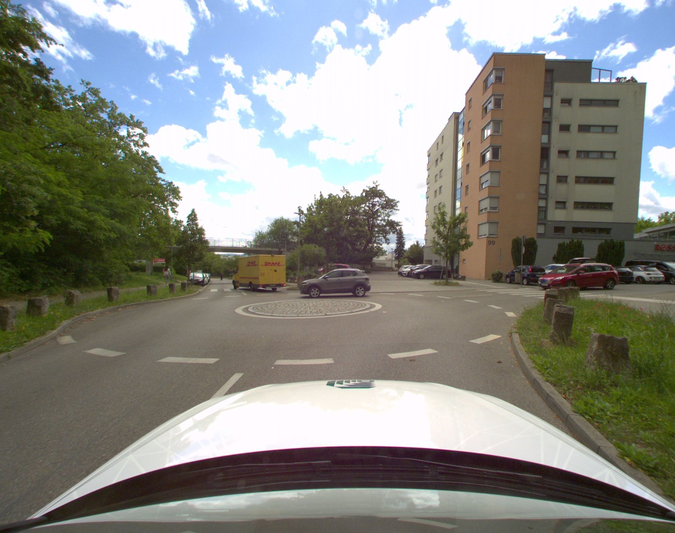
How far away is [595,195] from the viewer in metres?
30.7

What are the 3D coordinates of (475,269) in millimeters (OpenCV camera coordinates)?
(16338, 373, 33818)

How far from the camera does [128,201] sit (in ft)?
56.7

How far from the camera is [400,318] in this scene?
889 centimetres

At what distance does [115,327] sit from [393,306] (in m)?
8.92

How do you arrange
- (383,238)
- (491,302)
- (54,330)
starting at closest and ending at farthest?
1. (54,330)
2. (491,302)
3. (383,238)

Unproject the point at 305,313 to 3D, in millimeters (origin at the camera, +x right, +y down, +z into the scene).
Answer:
(-1042, 1590, 9944)

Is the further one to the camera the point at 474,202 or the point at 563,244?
the point at 474,202

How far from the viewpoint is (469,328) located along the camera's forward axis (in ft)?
23.9

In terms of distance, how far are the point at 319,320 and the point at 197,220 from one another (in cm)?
2332

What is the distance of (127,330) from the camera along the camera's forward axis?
25.2 ft

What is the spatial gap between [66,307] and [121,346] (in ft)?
18.6

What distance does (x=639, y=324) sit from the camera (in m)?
6.35

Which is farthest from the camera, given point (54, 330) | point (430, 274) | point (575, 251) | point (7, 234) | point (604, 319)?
point (430, 274)

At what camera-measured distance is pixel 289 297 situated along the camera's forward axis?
16.6 metres

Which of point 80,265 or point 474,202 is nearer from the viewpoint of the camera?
point 80,265

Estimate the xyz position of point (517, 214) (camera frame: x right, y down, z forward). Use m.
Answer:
(19.47, -5.57, 31.01)

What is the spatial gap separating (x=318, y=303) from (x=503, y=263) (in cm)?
2678

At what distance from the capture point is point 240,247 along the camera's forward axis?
4549cm

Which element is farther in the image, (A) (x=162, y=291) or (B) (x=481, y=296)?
(A) (x=162, y=291)

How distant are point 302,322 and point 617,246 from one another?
32981 millimetres

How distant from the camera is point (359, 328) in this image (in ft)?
24.2

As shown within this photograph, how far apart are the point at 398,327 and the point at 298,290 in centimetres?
1557
